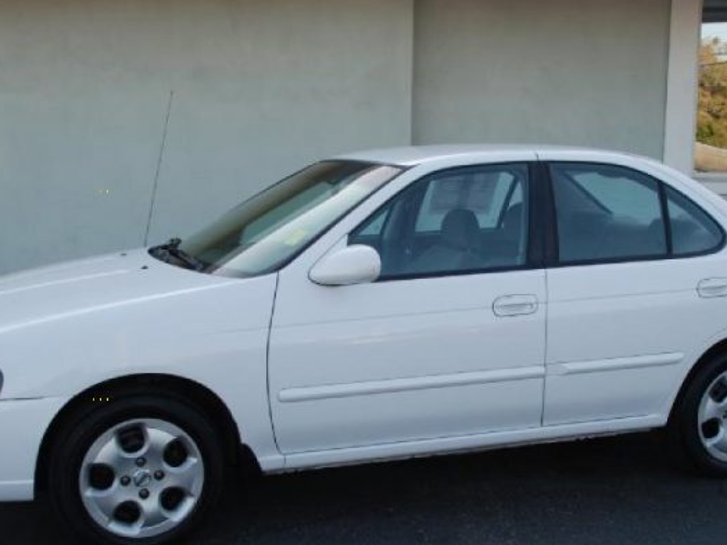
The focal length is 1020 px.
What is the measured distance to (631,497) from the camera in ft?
15.9

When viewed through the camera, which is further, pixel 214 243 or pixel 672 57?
pixel 672 57

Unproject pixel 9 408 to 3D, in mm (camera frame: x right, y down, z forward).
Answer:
(-1338, 514, 3823)

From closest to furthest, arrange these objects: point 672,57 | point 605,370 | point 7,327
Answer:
point 7,327 → point 605,370 → point 672,57

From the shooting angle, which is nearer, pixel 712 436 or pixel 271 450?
pixel 271 450

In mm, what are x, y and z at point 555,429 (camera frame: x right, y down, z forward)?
(887, 724, 4653)

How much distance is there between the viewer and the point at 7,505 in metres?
4.70

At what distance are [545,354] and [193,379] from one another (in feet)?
5.18

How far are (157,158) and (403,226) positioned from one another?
5.17 m

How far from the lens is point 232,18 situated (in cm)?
903

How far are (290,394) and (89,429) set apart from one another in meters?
0.81

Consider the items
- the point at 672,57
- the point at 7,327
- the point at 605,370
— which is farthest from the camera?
the point at 672,57

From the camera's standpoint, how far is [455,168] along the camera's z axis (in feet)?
15.4

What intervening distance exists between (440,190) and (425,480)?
149 cm

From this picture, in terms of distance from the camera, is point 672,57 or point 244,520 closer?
point 244,520

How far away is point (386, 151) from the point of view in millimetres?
5201

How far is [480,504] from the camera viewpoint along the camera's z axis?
4.75m

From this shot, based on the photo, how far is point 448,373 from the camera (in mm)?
4394

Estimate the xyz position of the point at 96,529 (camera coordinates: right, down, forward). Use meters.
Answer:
(-1.06, 1.02, 4.00)

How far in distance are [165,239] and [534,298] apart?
17.3ft

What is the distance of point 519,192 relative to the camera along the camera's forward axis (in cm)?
474

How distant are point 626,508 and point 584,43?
5.68m

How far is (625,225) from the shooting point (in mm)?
4847
